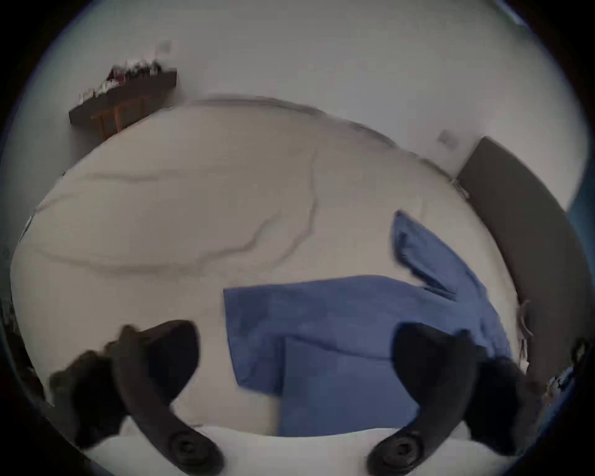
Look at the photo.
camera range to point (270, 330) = 16.6 cm
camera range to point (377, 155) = 63.7 cm
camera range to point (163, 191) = 25.1 cm
